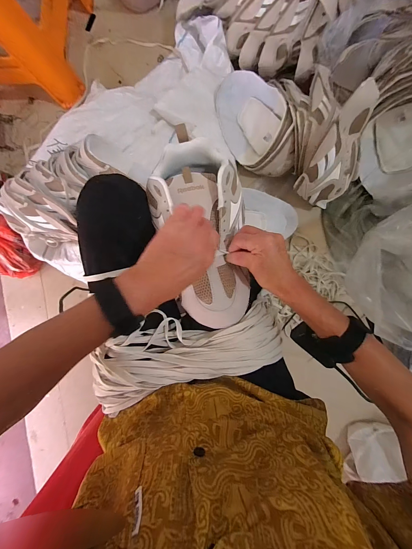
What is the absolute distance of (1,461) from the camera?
29.79 inches

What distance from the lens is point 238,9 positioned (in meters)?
0.60

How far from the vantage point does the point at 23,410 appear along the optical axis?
19.3 centimetres

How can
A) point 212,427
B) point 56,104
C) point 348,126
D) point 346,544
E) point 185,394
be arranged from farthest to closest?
point 56,104, point 348,126, point 185,394, point 212,427, point 346,544

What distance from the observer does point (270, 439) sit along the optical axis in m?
0.27

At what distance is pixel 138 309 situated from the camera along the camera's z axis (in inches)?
9.09

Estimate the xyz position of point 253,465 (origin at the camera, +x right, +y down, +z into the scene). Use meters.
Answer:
(0.049, 0.198, 0.245)

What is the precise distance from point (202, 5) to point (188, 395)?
0.90 metres

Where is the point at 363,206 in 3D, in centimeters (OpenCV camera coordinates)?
(41.8, -18.1, 62.5)

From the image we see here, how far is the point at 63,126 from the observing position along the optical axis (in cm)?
61.8

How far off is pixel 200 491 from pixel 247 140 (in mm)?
759

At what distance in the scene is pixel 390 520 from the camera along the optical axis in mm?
202

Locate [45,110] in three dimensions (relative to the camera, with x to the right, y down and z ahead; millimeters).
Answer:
(-523, -535, 769)

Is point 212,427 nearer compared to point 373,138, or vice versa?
point 212,427

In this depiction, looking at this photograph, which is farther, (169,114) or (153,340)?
(169,114)

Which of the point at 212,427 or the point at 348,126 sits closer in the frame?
the point at 212,427

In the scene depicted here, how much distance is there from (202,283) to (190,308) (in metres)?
0.04

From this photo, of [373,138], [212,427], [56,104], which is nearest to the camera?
[212,427]

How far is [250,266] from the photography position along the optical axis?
30.2 cm

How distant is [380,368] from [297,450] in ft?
0.43

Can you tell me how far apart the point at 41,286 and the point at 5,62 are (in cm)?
70.5

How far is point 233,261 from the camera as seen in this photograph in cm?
32.6

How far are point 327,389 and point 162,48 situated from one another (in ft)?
3.85
